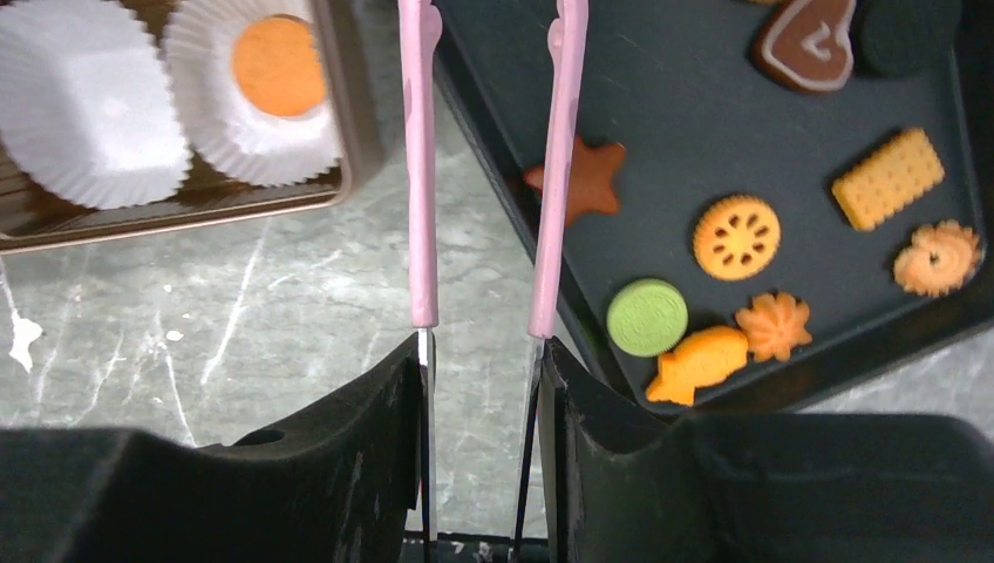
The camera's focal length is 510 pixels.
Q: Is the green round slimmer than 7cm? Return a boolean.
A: True
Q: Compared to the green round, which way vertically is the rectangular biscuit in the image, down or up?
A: Up.
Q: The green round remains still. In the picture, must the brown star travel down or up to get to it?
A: Down.
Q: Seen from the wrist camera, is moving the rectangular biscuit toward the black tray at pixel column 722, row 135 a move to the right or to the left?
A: Left.
